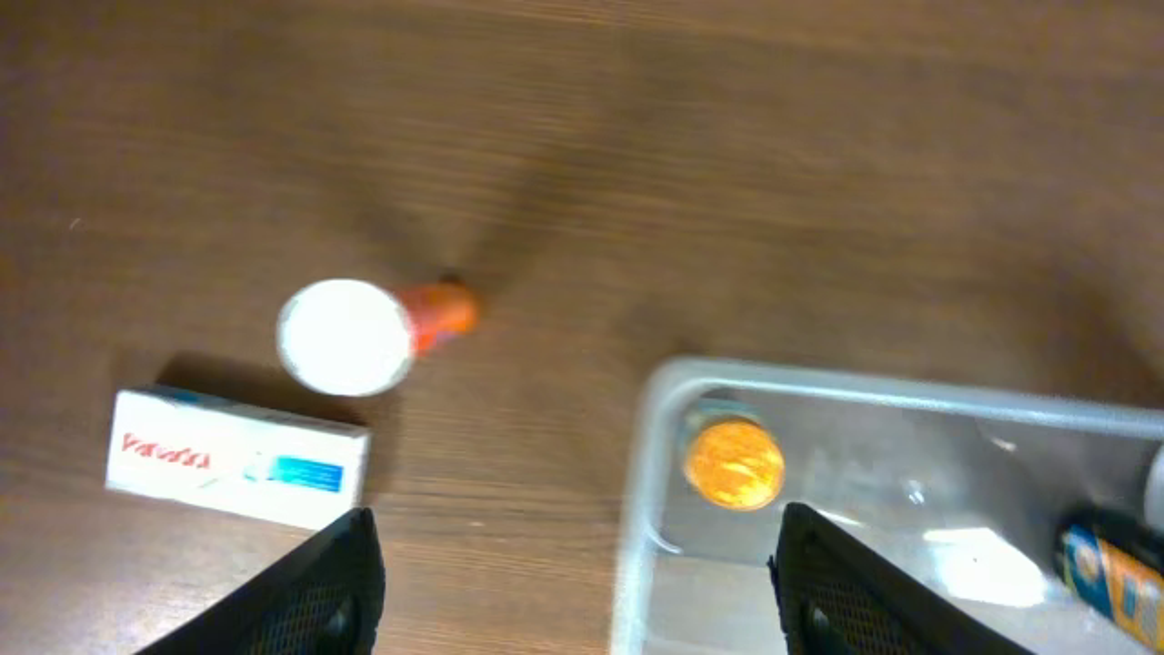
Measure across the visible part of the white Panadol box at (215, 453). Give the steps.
Physical size: about 12.8 cm
Edges: (110, 432), (363, 483)
Size in pixels = sqrt((363 - 110)^2 + (483 - 432)^2) = 258 px
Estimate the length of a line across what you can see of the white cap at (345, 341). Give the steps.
Physical size: about 3.4 cm
Edges: (345, 281), (345, 393)
Size in pixels = 393 - 281 = 112 px
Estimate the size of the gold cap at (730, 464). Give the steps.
Physical size: about 4.3 cm
Edges: (684, 464), (784, 464)
Size in pixels = 784 - 684 = 100 px
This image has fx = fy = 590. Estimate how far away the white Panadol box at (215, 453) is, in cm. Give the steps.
Distance = focal length * physical size / size in pixels = 590 * 12.8 / 258 = 29.3 cm
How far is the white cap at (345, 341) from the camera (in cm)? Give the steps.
Distance = focal length * physical size / size in pixels = 590 * 3.4 / 112 = 17.9 cm
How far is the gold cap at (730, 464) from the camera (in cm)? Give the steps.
Distance = focal length * physical size / size in pixels = 590 * 4.3 / 100 = 25.4 cm
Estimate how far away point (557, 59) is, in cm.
29.7
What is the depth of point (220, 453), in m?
0.288
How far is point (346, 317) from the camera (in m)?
0.173
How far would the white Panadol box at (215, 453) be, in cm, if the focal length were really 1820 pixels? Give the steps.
Distance = focal length * physical size / size in pixels = 1820 * 12.8 / 258 = 90.3 cm
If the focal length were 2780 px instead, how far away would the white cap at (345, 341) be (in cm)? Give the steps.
Distance = focal length * physical size / size in pixels = 2780 * 3.4 / 112 = 84.4 cm
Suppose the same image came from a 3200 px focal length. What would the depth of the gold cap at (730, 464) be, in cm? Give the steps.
Distance = focal length * physical size / size in pixels = 3200 * 4.3 / 100 = 137.6 cm
